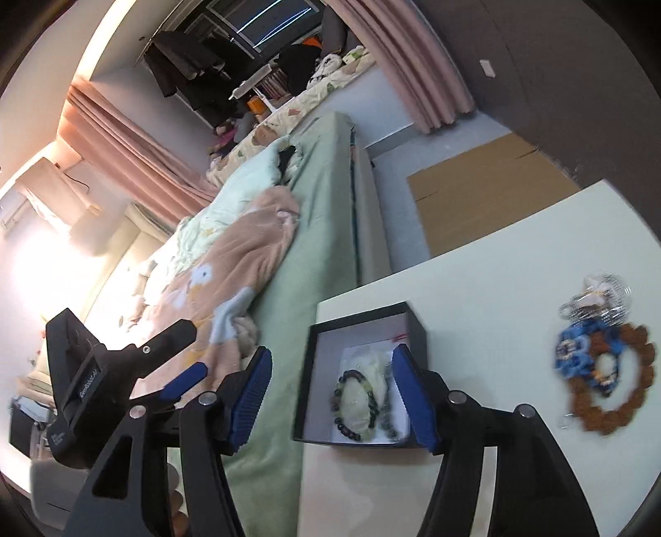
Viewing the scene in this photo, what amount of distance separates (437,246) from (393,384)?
759 mm

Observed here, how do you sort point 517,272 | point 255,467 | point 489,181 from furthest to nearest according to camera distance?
point 489,181
point 255,467
point 517,272

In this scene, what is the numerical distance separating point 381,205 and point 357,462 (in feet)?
3.94

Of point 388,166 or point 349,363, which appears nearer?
point 349,363

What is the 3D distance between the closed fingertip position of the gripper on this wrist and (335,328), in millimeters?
125

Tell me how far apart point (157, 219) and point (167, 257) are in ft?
3.96

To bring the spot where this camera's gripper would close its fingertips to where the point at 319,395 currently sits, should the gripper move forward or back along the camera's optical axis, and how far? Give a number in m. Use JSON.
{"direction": "forward", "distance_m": 0.100}

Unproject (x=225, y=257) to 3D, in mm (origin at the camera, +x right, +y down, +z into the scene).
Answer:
(-230, -57, 520)

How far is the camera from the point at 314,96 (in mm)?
1283

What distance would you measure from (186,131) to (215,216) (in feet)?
5.75

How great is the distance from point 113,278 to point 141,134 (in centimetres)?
115.3

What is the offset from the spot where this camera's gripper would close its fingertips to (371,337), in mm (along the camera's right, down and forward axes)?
(41, 20, 128)

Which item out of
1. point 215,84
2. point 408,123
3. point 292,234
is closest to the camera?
point 292,234

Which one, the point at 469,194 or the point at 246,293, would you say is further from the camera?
the point at 469,194

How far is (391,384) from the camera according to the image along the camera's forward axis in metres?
0.22

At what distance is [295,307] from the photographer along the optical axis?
0.40 meters

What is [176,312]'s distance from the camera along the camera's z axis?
0.54 metres

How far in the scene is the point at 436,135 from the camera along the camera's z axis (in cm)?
130.7

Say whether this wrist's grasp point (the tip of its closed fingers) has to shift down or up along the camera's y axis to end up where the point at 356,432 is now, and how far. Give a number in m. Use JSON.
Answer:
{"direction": "down", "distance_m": 0.105}

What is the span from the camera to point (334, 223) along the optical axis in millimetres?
548

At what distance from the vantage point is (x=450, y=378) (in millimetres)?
196

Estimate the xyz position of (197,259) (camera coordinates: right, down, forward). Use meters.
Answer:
(-0.525, -0.094, 0.901)

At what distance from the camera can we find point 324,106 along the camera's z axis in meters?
1.34

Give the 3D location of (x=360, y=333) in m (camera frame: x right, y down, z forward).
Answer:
(0.031, 0.051, 0.254)

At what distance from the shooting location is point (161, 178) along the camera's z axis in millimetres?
1624
